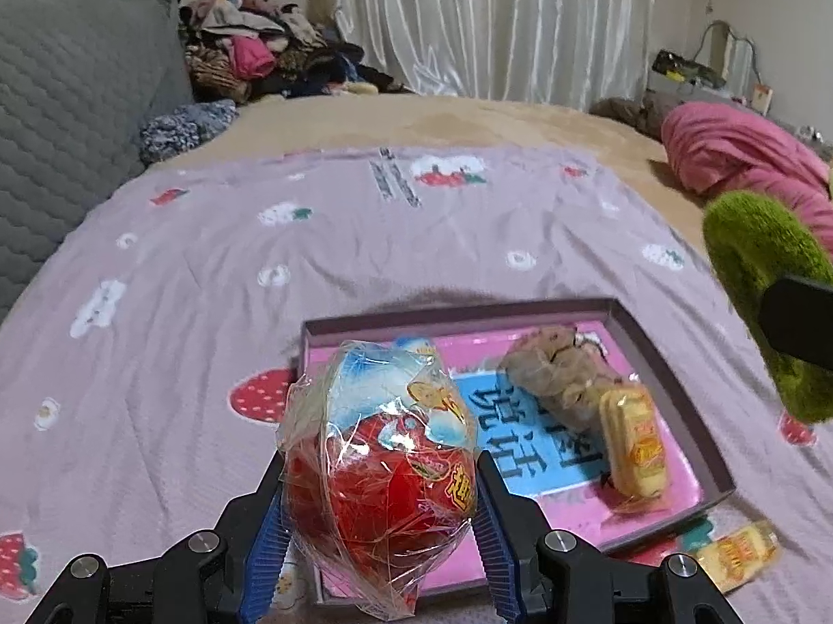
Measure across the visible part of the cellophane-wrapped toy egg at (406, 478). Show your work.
True size ≈ 4.3 cm
Opposite edges: (285, 484), (475, 476)
Size in the image = √((475 − 285)² + (484 − 476)²) = 190 px
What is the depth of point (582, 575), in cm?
6.4
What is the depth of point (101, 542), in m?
0.217
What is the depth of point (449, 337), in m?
0.372
